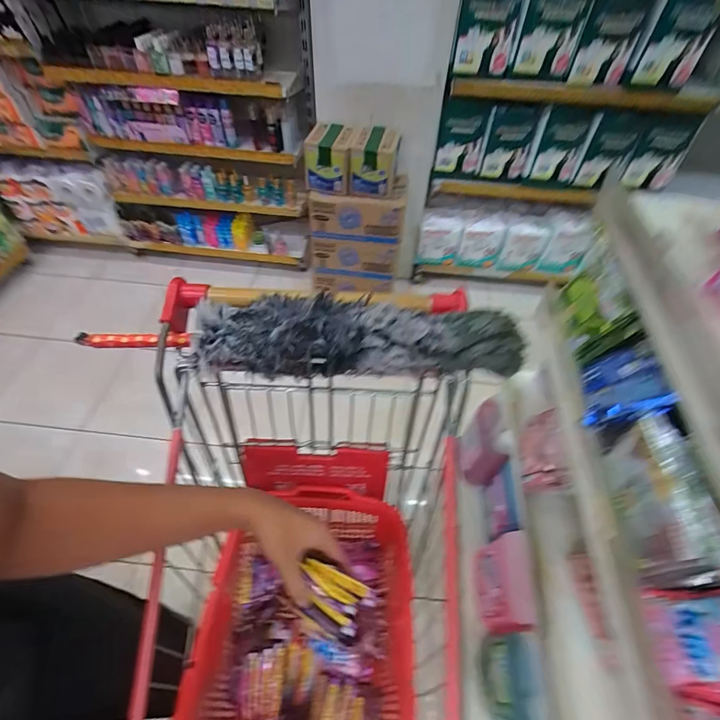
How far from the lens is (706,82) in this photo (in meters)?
1.326

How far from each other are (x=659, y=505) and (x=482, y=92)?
1.440 meters

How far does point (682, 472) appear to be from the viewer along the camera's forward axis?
14.94 inches

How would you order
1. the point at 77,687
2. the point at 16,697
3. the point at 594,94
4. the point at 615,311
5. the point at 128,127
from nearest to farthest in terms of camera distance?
the point at 16,697
the point at 615,311
the point at 77,687
the point at 594,94
the point at 128,127

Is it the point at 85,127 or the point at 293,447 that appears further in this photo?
the point at 85,127

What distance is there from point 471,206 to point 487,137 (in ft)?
1.086

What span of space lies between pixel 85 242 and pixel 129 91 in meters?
0.993

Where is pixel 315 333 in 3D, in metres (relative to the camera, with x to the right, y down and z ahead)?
(-0.054, -0.032, 0.470)

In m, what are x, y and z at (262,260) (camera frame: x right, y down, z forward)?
(-0.529, -0.537, 2.065)

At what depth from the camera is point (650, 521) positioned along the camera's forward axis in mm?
407

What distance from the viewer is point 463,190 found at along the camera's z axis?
170.8 centimetres

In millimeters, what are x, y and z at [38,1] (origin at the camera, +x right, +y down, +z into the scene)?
(-1351, -1507, 1607)

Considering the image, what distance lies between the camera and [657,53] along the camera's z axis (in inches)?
49.14

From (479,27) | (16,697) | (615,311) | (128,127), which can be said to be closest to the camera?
(16,697)

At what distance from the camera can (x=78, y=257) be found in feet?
7.638

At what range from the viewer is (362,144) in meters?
1.375

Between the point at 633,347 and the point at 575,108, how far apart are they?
1288mm

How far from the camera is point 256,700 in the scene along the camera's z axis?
1.729ft

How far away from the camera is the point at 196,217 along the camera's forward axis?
200.9 cm

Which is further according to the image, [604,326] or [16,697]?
[604,326]

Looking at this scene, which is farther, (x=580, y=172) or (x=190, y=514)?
(x=580, y=172)

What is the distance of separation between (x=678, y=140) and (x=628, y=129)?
0.705ft

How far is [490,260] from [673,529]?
1.687 m
